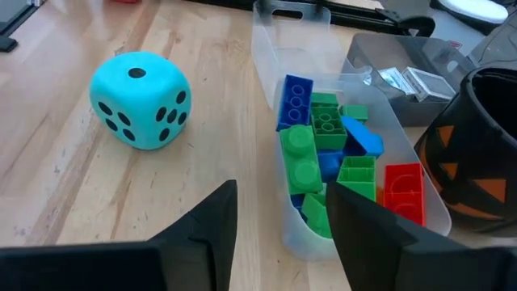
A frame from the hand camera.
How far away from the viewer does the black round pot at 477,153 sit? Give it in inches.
approximately 9.7 inches
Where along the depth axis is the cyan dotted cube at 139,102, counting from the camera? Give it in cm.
approximately 25.3 centimetres
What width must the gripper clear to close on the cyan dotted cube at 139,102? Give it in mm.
approximately 103 millimetres
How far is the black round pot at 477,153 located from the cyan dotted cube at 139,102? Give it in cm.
approximately 32.7 centimetres
